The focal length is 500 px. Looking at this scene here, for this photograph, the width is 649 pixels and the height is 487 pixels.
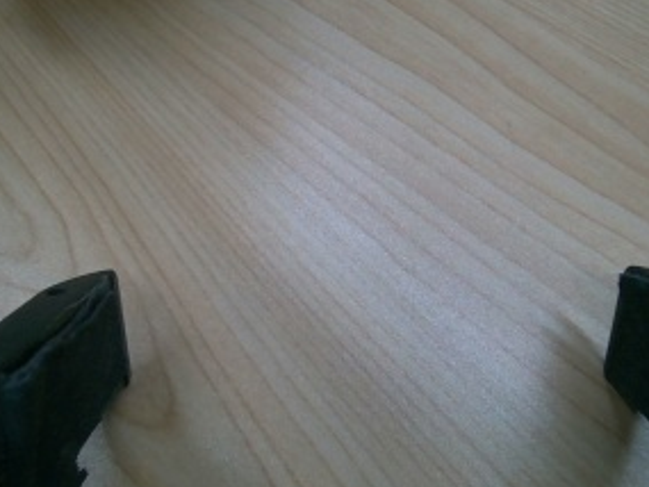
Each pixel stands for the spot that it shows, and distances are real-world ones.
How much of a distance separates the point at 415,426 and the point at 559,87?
0.096 meters

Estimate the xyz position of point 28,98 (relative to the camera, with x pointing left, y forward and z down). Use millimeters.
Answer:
(77, 127, -38)

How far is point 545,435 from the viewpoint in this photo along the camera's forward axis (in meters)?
0.091

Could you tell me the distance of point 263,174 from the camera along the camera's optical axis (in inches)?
4.61

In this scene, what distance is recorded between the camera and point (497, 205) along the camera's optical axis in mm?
114

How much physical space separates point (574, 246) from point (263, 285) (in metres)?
0.069

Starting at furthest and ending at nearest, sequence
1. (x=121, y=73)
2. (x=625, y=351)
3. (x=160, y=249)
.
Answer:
(x=121, y=73) → (x=160, y=249) → (x=625, y=351)

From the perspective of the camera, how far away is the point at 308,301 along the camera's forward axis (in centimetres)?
10.3

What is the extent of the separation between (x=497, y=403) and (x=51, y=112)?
0.125 meters

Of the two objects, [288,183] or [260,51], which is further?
[260,51]

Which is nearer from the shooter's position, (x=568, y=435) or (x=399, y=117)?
(x=568, y=435)

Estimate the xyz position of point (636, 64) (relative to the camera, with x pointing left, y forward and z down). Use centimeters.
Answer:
(-8.5, 13.5, -4.9)

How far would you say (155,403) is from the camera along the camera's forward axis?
0.093 m

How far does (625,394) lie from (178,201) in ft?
0.316

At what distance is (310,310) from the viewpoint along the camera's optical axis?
0.102m

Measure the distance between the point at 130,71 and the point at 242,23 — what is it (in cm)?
3.4

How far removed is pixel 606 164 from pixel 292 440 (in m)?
0.096

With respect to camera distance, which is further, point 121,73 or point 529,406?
point 121,73

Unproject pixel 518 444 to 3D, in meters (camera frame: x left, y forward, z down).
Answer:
(-0.035, 0.090, 0.037)

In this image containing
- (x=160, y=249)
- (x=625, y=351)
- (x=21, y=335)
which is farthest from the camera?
(x=160, y=249)

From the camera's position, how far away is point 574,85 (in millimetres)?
131

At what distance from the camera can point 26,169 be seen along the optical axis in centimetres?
11.7

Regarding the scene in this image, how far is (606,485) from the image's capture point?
0.287 feet
